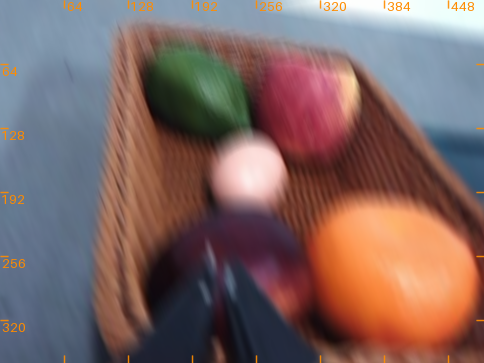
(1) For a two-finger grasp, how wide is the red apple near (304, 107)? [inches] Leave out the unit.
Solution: 2.7
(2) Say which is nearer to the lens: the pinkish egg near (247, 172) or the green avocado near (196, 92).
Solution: pinkish egg
